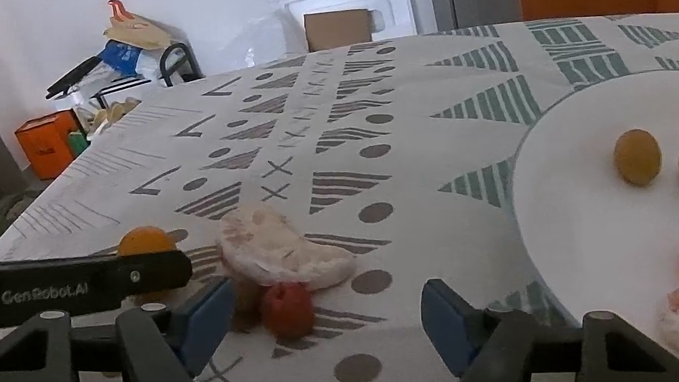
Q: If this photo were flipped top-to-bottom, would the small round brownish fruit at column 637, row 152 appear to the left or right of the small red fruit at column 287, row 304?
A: right
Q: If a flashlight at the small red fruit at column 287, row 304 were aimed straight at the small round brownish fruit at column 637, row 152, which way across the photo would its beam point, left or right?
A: right
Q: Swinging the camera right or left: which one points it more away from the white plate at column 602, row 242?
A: left
